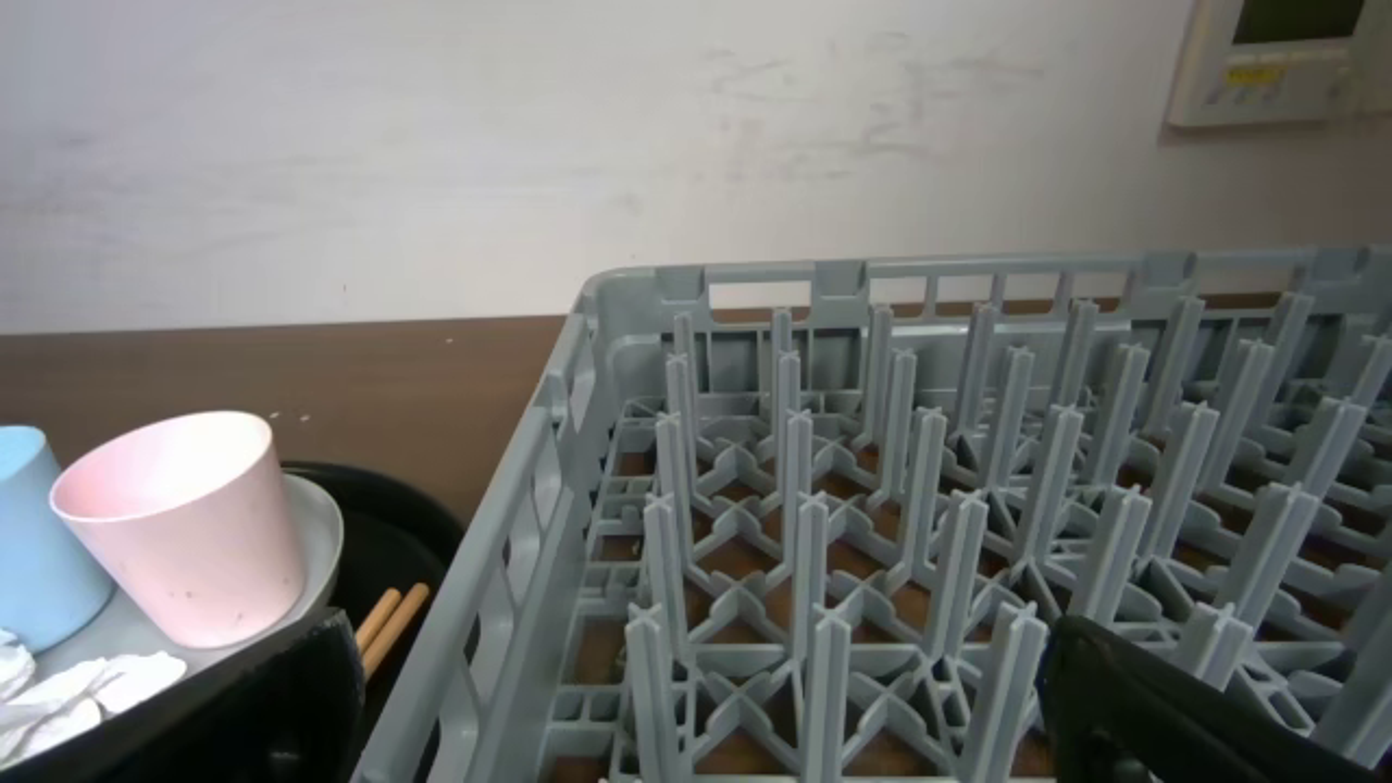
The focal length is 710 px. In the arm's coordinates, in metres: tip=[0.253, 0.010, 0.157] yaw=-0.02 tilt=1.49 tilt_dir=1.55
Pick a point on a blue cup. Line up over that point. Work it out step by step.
Blue cup: pixel (55, 583)
Where the gripper would land: below the picture
Offset right in the picture ≈ -0.293 m
Offset up in the picture ≈ 0.163 m
Picture right, in the arm's axes = (cos(yaw), sin(yaw)) = (cos(-0.02), sin(-0.02)) = (1.000, -0.020)
Picture up, in the arm's axes = (-sin(yaw), cos(yaw)) = (0.020, 1.000)
Move = offset right × picture right + offset up × picture up = -0.293 × (1.000, -0.020) + 0.163 × (0.020, 1.000) = (-0.290, 0.169) m
New position = tip + move = (0.253, 0.010) + (-0.290, 0.169) = (-0.037, 0.179) m
Distance to move = √((-0.290)² + 0.169²) = 0.336 m
Lined up before moving (within 0.02 m)? 0.336 ≥ 0.02, so no
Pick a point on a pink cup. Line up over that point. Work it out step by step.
Pink cup: pixel (229, 551)
Where the gripper would land: below the picture
Offset right in the picture ≈ -0.194 m
Offset up in the picture ≈ 0.149 m
Picture right, in the arm's axes = (cos(yaw), sin(yaw)) = (cos(-0.02), sin(-0.02)) = (1.000, -0.020)
Picture up, in the arm's axes = (-sin(yaw), cos(yaw)) = (0.020, 1.000)
Move = offset right × picture right + offset up × picture up = -0.194 × (1.000, -0.020) + 0.149 × (0.020, 1.000) = (-0.191, 0.153) m
New position = tip + move = (0.253, 0.010) + (-0.191, 0.153) = (0.062, 0.163) m
Distance to move = √((-0.191)² + 0.153²) = 0.245 m
Lined up before moving (within 0.02 m)? 0.245 ≥ 0.02, so no
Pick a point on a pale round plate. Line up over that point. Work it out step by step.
Pale round plate: pixel (118, 634)
Where the gripper would land: below the picture
Offset right in the picture ≈ -0.277 m
Offset up in the picture ≈ 0.161 m
Picture right, in the arm's axes = (cos(yaw), sin(yaw)) = (cos(-0.02), sin(-0.02)) = (1.000, -0.020)
Picture up, in the arm's axes = (-sin(yaw), cos(yaw)) = (0.020, 1.000)
Move = offset right × picture right + offset up × picture up = -0.277 × (1.000, -0.020) + 0.161 × (0.020, 1.000) = (-0.274, 0.167) m
New position = tip + move = (0.253, 0.010) + (-0.274, 0.167) = (-0.021, 0.177) m
Distance to move = √((-0.274)² + 0.167²) = 0.321 m
Lined up before moving (within 0.02 m)? 0.321 ≥ 0.02, so no
